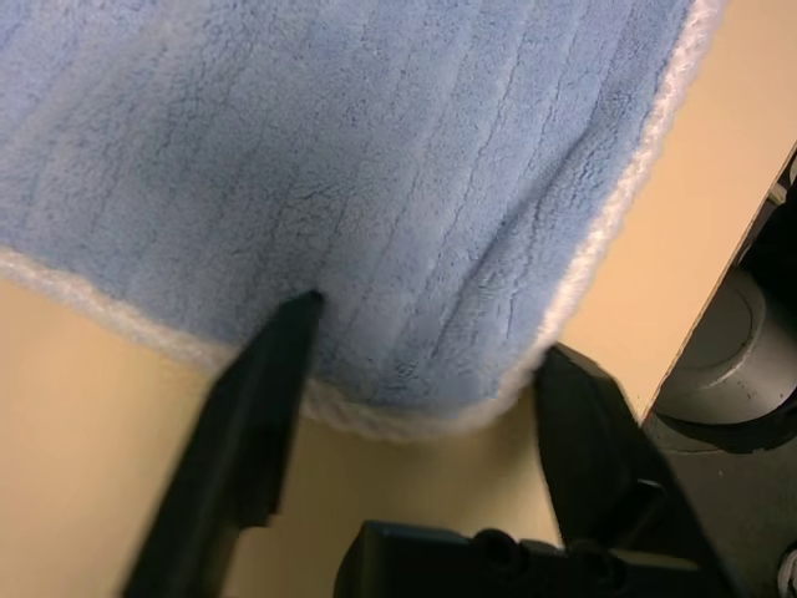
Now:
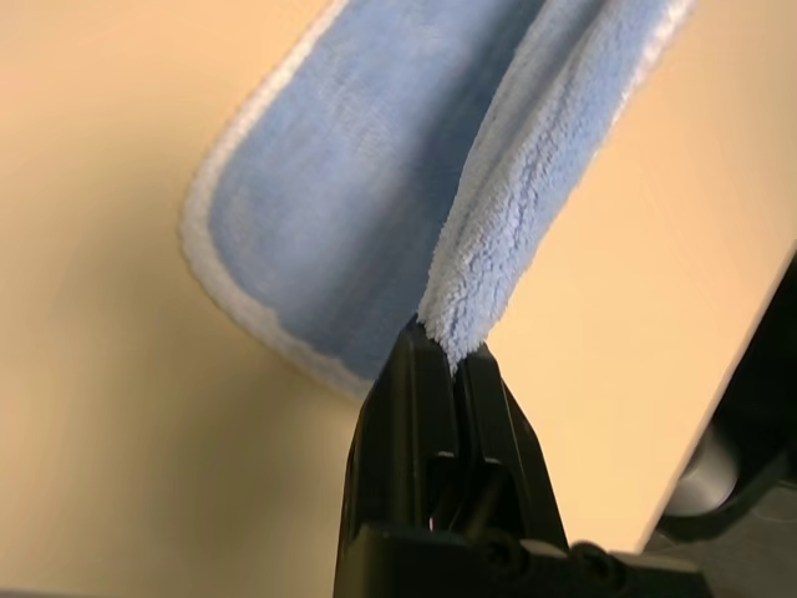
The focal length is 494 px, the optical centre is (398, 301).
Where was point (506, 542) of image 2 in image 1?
on the gripper
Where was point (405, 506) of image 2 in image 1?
on the gripper
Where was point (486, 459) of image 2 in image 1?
on the gripper
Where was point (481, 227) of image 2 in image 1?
moved
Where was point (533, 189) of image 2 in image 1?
moved
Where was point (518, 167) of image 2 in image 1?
moved
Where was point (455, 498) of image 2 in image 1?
on the gripper
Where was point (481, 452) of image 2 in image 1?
on the gripper
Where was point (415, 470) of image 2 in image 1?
on the gripper
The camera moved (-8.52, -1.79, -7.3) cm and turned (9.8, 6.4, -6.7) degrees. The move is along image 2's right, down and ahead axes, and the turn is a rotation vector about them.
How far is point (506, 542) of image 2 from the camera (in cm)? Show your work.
Same point in image 1: it moves with the camera, so can't triangulate
Estimated depth ~ 6.2 cm
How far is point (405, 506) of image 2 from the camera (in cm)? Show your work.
Same point in image 1: it moves with the camera, so can't triangulate
Estimated depth ~ 7.1 cm
